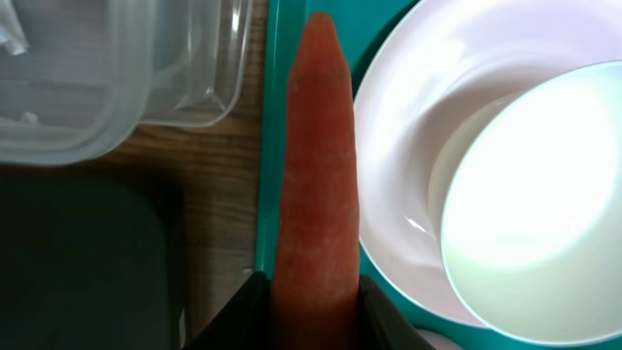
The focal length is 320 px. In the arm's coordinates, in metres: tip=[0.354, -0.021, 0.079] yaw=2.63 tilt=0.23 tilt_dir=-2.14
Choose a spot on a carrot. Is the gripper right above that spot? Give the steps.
Carrot: at (314, 293)
Going straight down, the gripper lands at: (308, 287)
Gap right in the image ≈ 0.001 m
Gap up in the image ≈ 0.012 m
Image right, in the arm's axes = (cos(yaw), sin(yaw)) = (cos(2.63), sin(2.63)) = (-0.872, 0.490)
Image up, in the arm's axes = (-sin(yaw), cos(yaw)) = (-0.490, -0.872)
Move = gap right × image right + gap up × image up = 0.001 × (-0.872, 0.490) + 0.012 × (-0.490, -0.872) = (-0.007, -0.010) m
New position = tip + move = (0.354, -0.021) + (-0.007, -0.010) = (0.347, -0.031) m
Distance to move = √((-0.007)² + (-0.010)²) = 0.012 m
Lined up (within 0.02 m)? 0.012 < 0.02, so yes
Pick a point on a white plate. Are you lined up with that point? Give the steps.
White plate: at (471, 50)
Going straight down, the gripper lands at: (308, 287)
Gap right in the image ≈ 0.078 m
Gap up in the image ≈ 0.080 m
Image right, in the arm's axes = (cos(yaw), sin(yaw)) = (cos(2.63), sin(2.63)) = (-0.872, 0.490)
Image up, in the arm's axes = (-sin(yaw), cos(yaw)) = (-0.490, -0.872)
Move = gap right × image right + gap up × image up = 0.078 × (-0.872, 0.490) + 0.080 × (-0.490, -0.872) = (-0.107, -0.032) m
New position = tip + move = (0.354, -0.021) + (-0.107, -0.032) = (0.247, -0.053) m
Distance to move = √((-0.107)² + (-0.032)²) = 0.112 m
Lined up (within 0.02 m)? 0.112 ≥ 0.02, so no
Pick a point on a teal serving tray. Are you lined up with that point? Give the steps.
Teal serving tray: at (365, 18)
Going straight down, the gripper lands at: (308, 287)
Gap right in the image ≈ 0.027 m
Gap up in the image ≈ 0.094 m
Image right, in the arm's axes = (cos(yaw), sin(yaw)) = (cos(2.63), sin(2.63)) = (-0.872, 0.490)
Image up, in the arm's axes = (-sin(yaw), cos(yaw)) = (-0.490, -0.872)
Move = gap right × image right + gap up × image up = 0.027 × (-0.872, 0.490) + 0.094 × (-0.490, -0.872) = (-0.070, -0.069) m
New position = tip + move = (0.354, -0.021) + (-0.070, -0.069) = (0.284, -0.090) m
Distance to move = √((-0.070)² + (-0.069)²) = 0.098 m
Lined up (within 0.02 m)? 0.098 ≥ 0.02, so no
